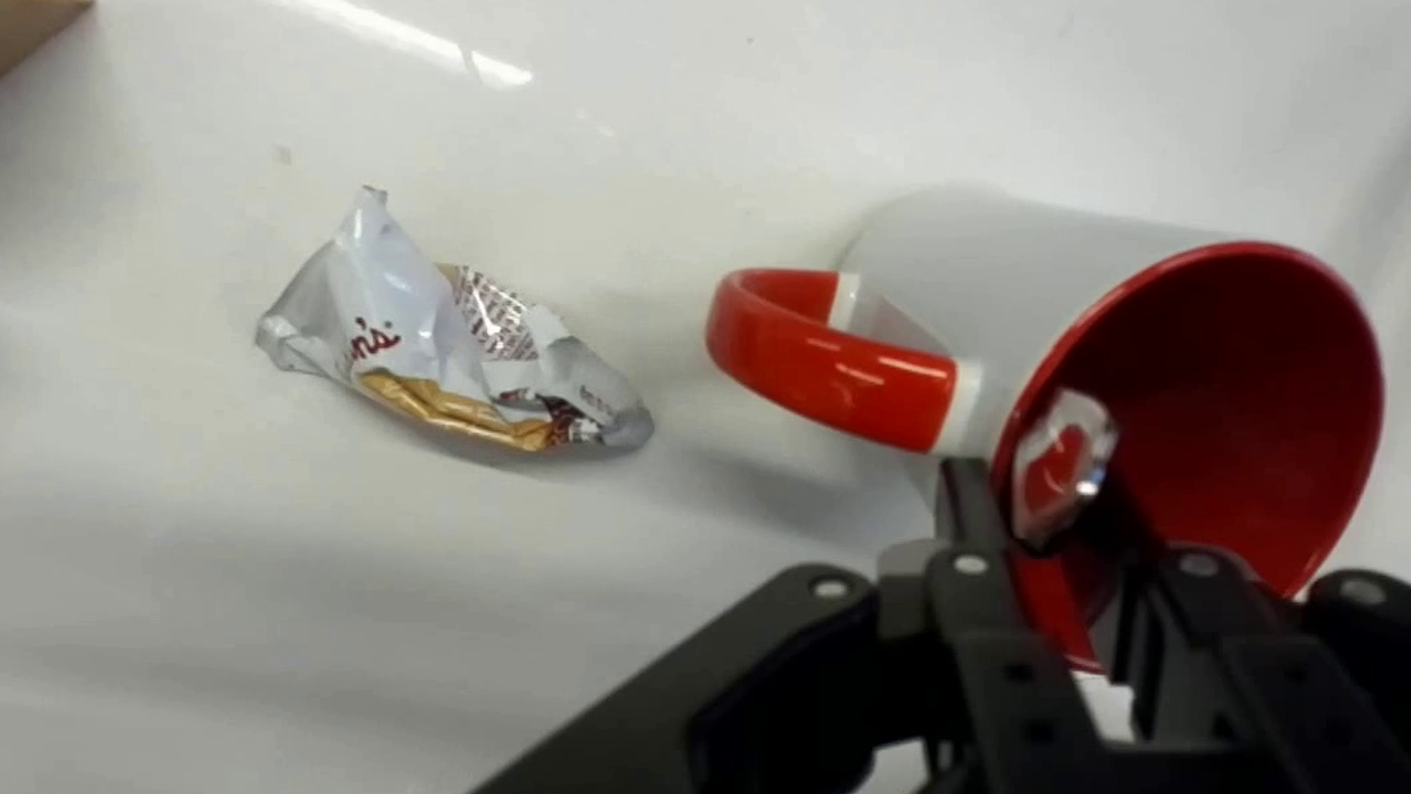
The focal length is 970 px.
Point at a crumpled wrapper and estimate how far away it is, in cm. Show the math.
Position in the image: (441, 329)
Opposite edges: (307, 262), (563, 447)
Size in the image = sqrt((563 - 307)^2 + (447 - 262)^2) = 316 px
Real size: about 7.0 cm
Depth = focal length * real size / size in the image = 970 * 7.0 / 316 = 21.5 cm
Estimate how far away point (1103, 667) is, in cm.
14.9
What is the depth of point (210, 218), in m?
0.237
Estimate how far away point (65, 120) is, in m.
0.223
